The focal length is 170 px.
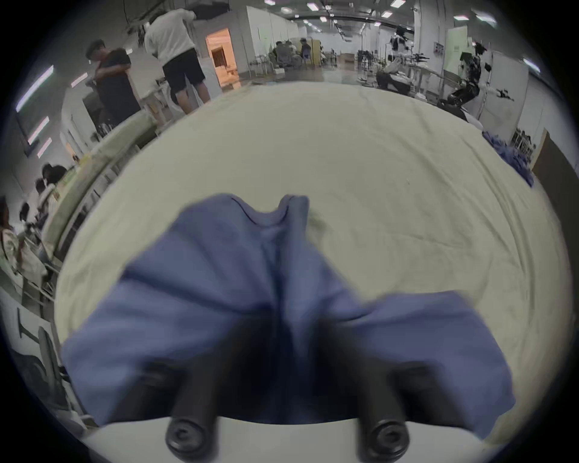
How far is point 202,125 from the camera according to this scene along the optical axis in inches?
14.40

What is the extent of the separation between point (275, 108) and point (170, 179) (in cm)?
31.8

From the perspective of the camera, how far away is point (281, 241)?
126 mm

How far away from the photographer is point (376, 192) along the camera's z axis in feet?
0.54

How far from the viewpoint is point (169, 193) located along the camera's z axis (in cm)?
20.3

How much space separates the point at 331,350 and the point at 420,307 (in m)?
0.07

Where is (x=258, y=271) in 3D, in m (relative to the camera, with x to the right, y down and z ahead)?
(-0.021, 0.026, 0.113)

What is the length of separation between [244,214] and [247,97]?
63.7 cm

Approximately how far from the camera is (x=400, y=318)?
3.38 inches

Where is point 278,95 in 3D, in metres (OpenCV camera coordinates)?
(-0.037, -0.472, 0.466)

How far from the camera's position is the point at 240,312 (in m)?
0.10

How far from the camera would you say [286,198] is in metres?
0.17

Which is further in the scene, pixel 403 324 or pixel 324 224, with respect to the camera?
pixel 324 224

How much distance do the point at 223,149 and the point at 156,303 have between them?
245mm

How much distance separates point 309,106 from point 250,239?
0.40 m

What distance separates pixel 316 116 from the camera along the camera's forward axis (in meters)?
0.31

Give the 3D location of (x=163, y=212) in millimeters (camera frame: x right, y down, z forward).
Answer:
(-161, -25, 181)

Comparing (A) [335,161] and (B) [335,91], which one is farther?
(B) [335,91]

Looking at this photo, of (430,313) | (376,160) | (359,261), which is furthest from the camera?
(376,160)

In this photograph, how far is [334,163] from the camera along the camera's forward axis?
198 millimetres

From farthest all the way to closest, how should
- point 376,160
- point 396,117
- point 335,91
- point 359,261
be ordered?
point 335,91 > point 396,117 > point 376,160 > point 359,261

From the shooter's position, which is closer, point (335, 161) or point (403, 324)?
point (403, 324)

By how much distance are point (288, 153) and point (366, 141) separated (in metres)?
0.13
